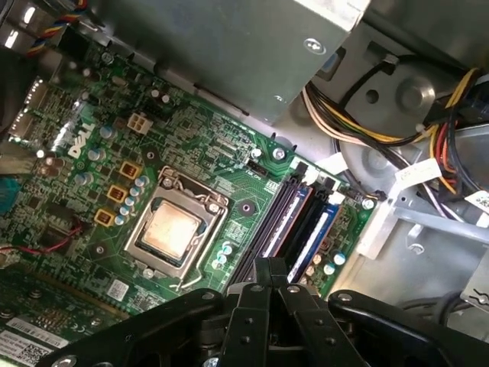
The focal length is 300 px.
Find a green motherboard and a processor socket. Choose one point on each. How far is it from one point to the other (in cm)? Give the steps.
Green motherboard: at (119, 138), depth ≈ 20.5 cm
Processor socket: at (182, 218), depth ≈ 20.4 cm
Difference across the image ≈ 6.9 cm
Depth difference = 20.5 − 20.4 = 0.1 cm
Total distance = √(difference across the image² + depth difference²) = √(6.9² + 0.1²) = 6.9 cm
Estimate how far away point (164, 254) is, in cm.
20.8
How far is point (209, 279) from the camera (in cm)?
21.3
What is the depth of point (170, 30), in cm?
12.9
